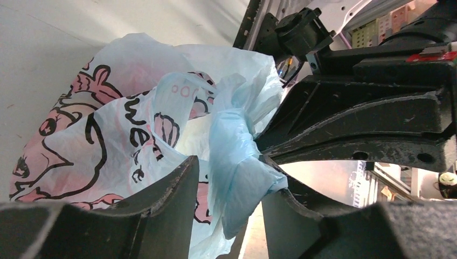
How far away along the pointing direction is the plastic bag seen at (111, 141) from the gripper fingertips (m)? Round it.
0.05
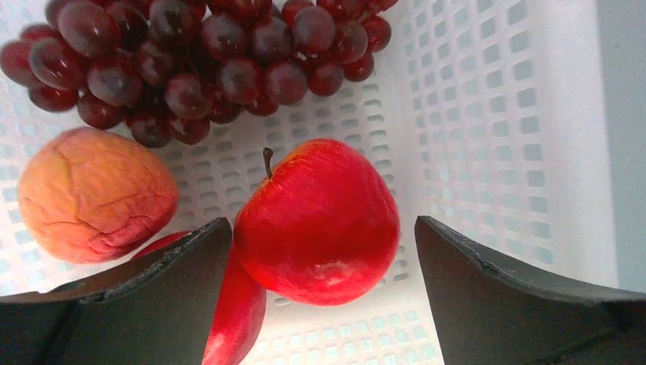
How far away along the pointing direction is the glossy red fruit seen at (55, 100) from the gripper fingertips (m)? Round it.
0.05
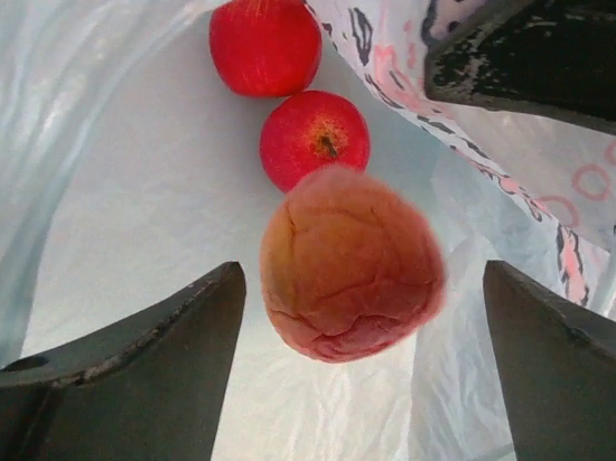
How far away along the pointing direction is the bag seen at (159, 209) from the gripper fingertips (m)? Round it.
0.13
